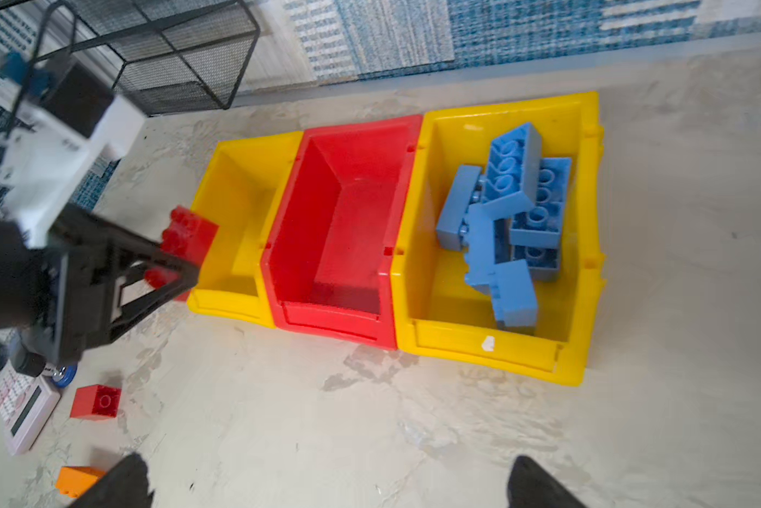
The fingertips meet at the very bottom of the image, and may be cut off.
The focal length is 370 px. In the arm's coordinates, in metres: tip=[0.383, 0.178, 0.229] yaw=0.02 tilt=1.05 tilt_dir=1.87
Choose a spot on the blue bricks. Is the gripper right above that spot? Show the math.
Blue bricks: at (507, 213)
Spot straight below the gripper: (457, 492)
Error right in the image ≈ 0.071 m
Error up in the image ≈ 0.167 m
Image right, in the arm's axes = (cos(yaw), sin(yaw)) = (cos(0.02), sin(0.02)) = (1.000, 0.020)
Image up, in the arm's axes = (-sin(yaw), cos(yaw)) = (-0.020, 1.000)
Move = error right × image right + error up × image up = 0.071 × (1.000, 0.020) + 0.167 × (-0.020, 1.000) = (0.068, 0.168) m
Goal = tip + move = (0.383, 0.178) + (0.068, 0.168) = (0.451, 0.346) m
Length of the move = √(0.068² + 0.168²) = 0.181 m
Lined up (within 0.02 m)? 0.181 ≥ 0.02, so no
